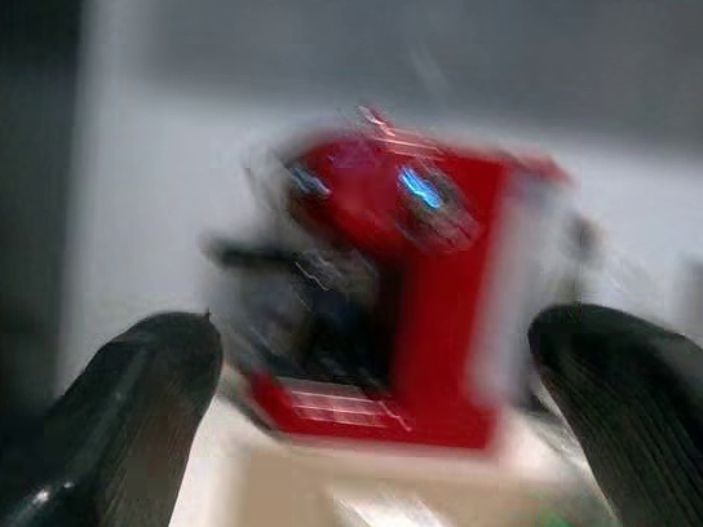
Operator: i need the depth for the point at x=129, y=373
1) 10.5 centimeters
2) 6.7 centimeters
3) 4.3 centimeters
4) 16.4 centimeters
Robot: 2
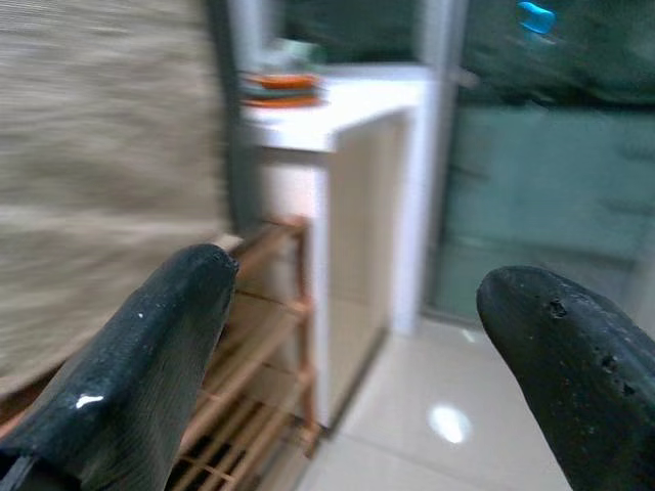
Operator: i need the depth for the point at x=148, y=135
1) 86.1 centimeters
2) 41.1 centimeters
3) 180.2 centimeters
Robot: 2
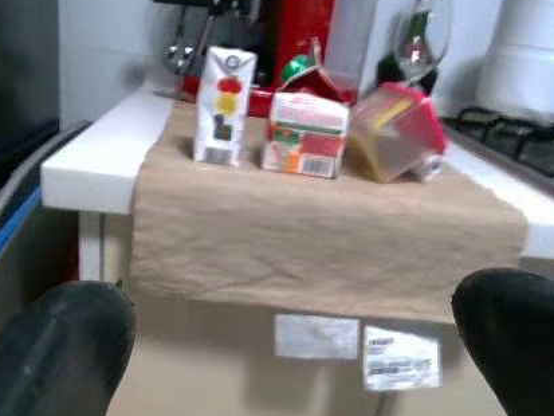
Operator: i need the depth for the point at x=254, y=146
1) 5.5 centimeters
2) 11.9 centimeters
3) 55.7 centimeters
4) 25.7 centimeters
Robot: 3
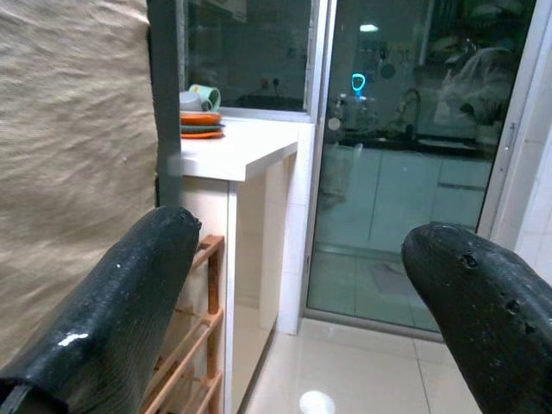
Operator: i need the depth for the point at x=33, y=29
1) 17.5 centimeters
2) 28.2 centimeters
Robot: 2
